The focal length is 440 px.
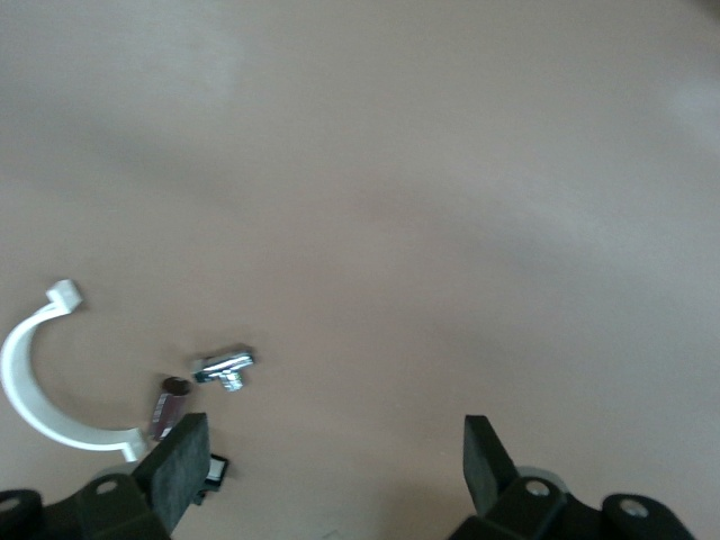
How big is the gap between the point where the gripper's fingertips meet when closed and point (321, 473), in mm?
375

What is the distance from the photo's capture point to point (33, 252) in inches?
15.80

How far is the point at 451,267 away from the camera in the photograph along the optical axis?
42.9 centimetres

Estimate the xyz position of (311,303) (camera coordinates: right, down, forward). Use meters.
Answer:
(-0.052, 0.028, 0.432)

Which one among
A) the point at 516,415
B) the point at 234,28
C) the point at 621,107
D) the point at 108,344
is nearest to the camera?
the point at 234,28

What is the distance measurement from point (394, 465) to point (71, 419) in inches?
13.95

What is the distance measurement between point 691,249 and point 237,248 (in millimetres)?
452

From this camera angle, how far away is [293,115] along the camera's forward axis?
14.86 inches

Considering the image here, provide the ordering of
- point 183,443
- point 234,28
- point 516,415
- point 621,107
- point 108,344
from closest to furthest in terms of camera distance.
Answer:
point 183,443 → point 234,28 → point 621,107 → point 108,344 → point 516,415

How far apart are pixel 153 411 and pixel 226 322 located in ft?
0.439

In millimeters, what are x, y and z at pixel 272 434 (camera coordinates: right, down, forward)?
(-100, 176, 478)

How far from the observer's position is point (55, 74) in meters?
0.357

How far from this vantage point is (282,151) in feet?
1.268

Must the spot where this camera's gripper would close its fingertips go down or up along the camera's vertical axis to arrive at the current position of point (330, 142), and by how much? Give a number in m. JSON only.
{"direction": "up", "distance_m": 0.180}

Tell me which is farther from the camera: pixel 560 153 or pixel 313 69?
pixel 560 153

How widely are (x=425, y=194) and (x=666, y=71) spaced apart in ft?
0.780

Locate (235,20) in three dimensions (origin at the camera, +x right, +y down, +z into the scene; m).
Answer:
(-0.104, -0.207, 0.353)

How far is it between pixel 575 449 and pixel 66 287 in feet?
1.875

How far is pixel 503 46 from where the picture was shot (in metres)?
0.370

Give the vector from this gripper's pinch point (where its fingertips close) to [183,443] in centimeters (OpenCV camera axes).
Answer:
(-4.3, -1.2, -3.5)

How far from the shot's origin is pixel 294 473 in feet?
1.628

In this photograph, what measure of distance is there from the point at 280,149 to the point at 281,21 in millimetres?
101

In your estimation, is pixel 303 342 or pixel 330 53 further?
pixel 303 342

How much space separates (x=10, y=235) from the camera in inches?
15.57

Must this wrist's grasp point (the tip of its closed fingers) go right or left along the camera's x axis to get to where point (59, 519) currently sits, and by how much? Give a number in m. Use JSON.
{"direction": "left", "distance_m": 0.060}

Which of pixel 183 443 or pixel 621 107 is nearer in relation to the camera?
pixel 183 443

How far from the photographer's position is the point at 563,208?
0.418m
